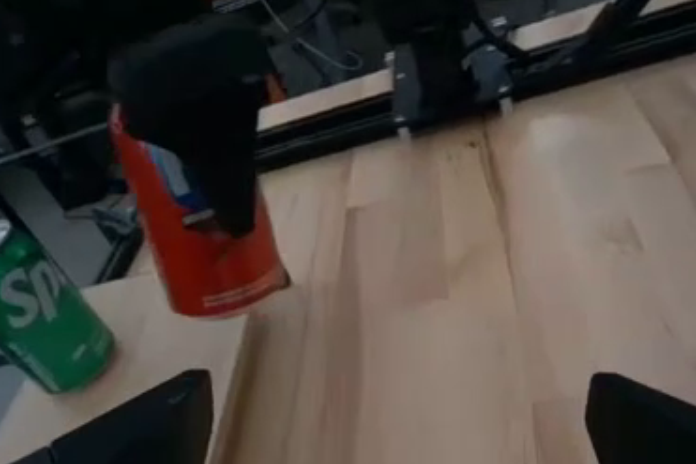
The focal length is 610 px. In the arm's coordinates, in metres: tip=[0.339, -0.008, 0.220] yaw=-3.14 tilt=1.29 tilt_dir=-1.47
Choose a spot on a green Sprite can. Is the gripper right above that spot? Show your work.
Green Sprite can: pixel (29, 307)
Going straight down, the gripper lands: below the image
Error right in the image ≈ -0.262 m
Error up in the image ≈ 0.234 m
Image right, in the arm's axes = (cos(yaw), sin(yaw)) = (cos(-3.14), sin(-3.14)) = (-1.000, -0.002)
Image up, in the arm's axes = (-sin(yaw), cos(yaw)) = (0.002, -1.000)
Move = error right × image right + error up × image up = -0.262 × (-1.000, -0.002) + 0.234 × (0.002, -1.000) = (0.262, -0.233) m
New position = tip + move = (0.339, -0.008) + (0.262, -0.233) = (0.601, -0.241) m
Distance to move = √(0.262² + (-0.233)²) = 0.351 m
Lined up (within 0.02 m)? 0.351 ≥ 0.02, so no
